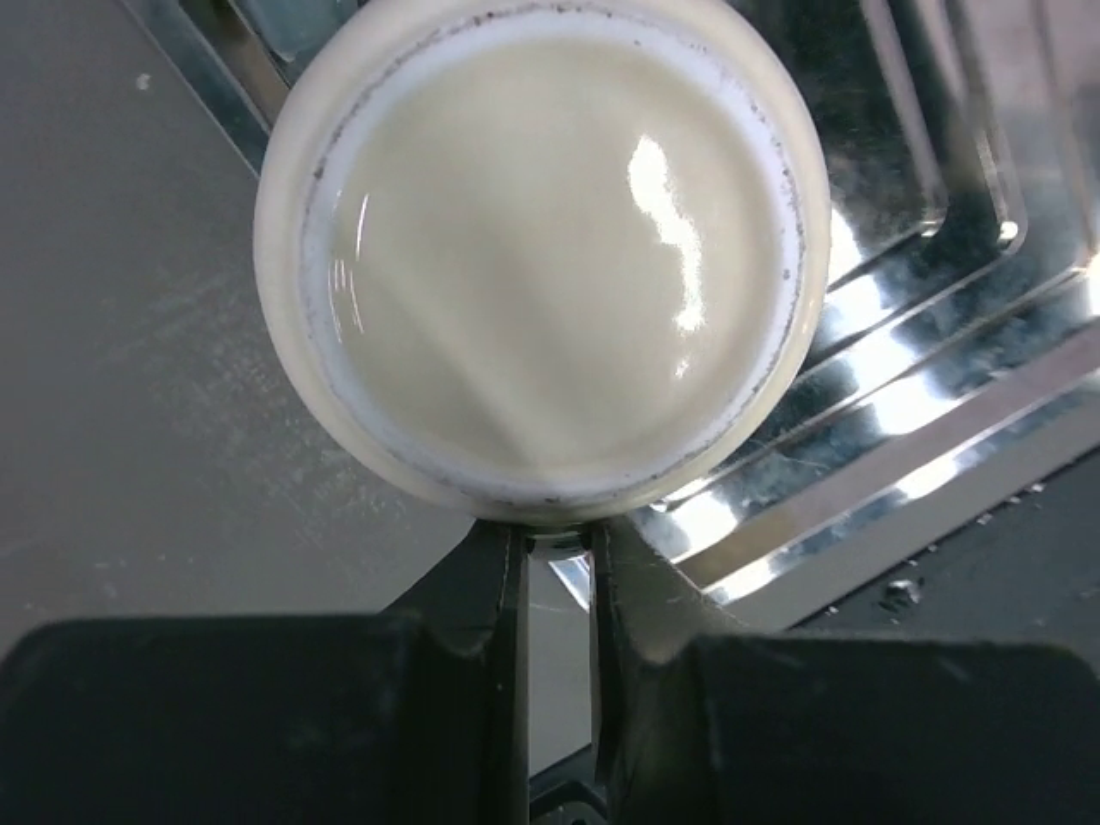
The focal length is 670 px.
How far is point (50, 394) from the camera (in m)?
0.20
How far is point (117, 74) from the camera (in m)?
0.17
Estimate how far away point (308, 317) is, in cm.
9.5
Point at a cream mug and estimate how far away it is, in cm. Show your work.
Location: (543, 215)
Edges: (255, 262), (825, 262)
Apparent size = 825 - 255 = 570 px
Physical size ≈ 8.3 cm
Distance = focal length * physical size / apparent size = 670 * 8.3 / 570 = 9.8 cm
